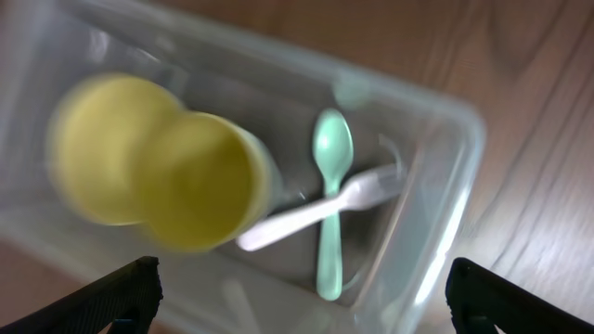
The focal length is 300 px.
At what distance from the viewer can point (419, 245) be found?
0.884ft

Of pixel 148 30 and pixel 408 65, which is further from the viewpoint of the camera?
pixel 148 30

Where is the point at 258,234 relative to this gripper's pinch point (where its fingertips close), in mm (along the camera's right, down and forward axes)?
(-37, 28, 186)

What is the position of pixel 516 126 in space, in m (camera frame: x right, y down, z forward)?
(0.189, -0.036, 0.259)

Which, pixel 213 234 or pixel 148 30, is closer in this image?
pixel 213 234

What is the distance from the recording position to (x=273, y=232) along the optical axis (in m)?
0.281

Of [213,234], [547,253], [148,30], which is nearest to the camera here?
[213,234]

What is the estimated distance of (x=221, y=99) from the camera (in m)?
0.310

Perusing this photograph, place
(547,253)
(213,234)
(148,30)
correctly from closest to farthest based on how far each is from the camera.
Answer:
(213,234)
(547,253)
(148,30)

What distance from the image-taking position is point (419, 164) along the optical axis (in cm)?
27.3

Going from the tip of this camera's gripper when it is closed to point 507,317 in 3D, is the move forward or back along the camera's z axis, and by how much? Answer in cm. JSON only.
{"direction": "back", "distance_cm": 2.7}

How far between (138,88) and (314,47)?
165 millimetres

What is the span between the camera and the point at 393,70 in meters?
0.281

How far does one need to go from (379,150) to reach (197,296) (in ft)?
0.763

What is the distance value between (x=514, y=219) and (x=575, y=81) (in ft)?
0.419

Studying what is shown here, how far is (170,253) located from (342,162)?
201 mm

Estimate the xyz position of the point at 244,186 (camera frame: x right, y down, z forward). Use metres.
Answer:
(-0.033, 0.012, 0.182)

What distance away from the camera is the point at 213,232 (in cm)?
17.7

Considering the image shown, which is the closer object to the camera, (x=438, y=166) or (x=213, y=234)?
(x=213, y=234)

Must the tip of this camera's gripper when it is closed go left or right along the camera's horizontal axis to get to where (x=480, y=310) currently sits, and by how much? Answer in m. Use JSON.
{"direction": "right", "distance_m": 0.049}

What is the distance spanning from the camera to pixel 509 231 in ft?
0.842

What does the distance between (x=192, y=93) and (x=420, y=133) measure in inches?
9.12

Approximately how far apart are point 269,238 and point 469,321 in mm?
213

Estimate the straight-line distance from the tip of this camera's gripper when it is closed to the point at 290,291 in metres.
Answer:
0.212

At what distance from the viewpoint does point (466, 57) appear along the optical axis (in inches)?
10.62

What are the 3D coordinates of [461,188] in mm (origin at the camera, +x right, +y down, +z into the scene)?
(144, 19, 265)

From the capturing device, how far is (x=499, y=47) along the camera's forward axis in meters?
0.265
